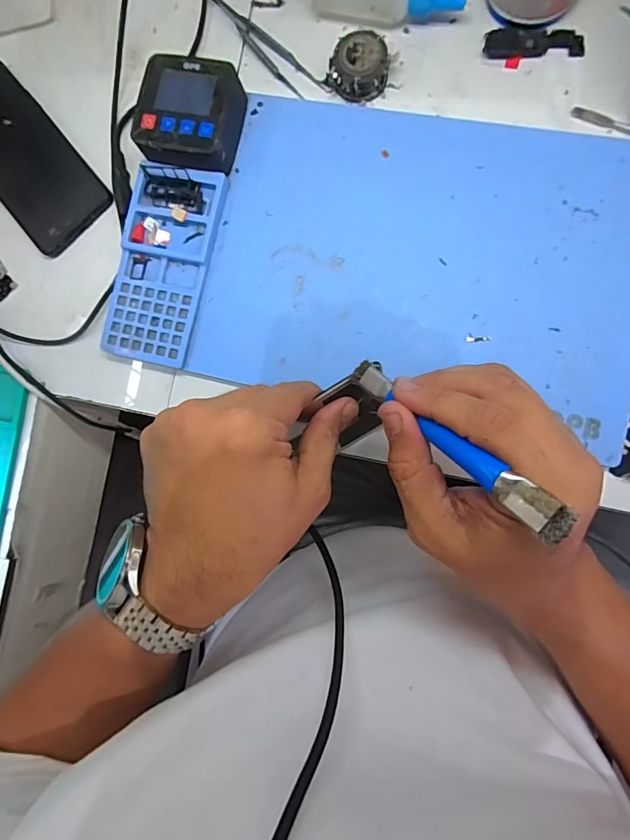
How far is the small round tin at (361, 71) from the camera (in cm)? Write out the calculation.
Edge pixels: (358, 30), (358, 104)
Actual span ≈ 5.5 cm
Span in the image = 104 − 30 = 74 px
Focal length ≈ 450 px
Distance = focal length × actual span / span in the image = 450 × 5.5 / 74 = 33.4 cm
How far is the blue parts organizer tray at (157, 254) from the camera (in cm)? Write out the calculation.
Edge pixels: (185, 169), (137, 361)
Actual span ≈ 15.2 cm
Span in the image = √((185 − 137)² + (361 − 169)²) = 198 px
Distance = focal length × actual span / span in the image = 450 × 15.2 / 198 = 34.5 cm
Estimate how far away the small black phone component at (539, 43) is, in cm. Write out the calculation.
Edge pixels: (483, 44), (584, 40)
Actual span ≈ 7.4 cm
Span in the image = √((584 − 483)² + (44 − 40)²) = 101 px
Distance = focal length × actual span / span in the image = 450 × 7.4 / 101 = 33.0 cm
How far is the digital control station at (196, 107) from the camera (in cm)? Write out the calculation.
Edge pixels: (198, 57), (180, 167)
Actual span ≈ 8.5 cm
Span in the image = √((198 − 180)² + (167 − 57)²) = 111 px
Distance = focal length × actual span / span in the image = 450 × 8.5 / 111 = 34.5 cm
